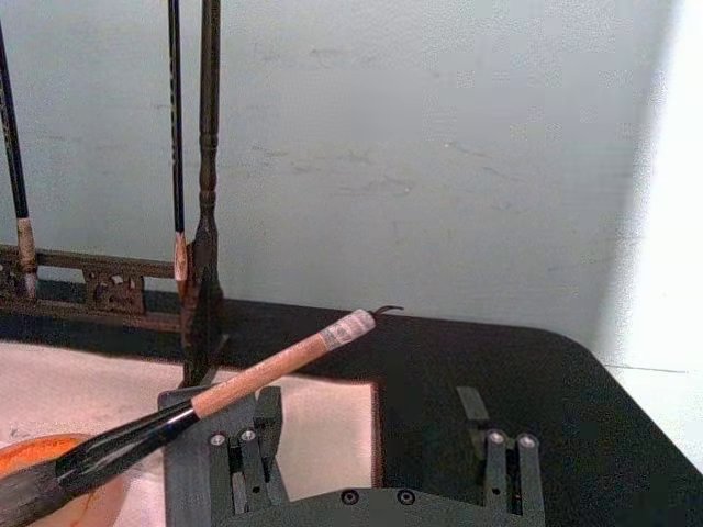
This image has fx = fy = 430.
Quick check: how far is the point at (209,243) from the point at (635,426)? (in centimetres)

37.9 centimetres

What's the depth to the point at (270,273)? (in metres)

0.529 metres

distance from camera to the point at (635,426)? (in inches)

14.1 inches

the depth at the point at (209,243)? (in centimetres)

32.6 centimetres

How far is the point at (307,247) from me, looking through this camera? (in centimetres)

51.6 centimetres

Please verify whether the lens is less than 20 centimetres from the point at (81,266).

No

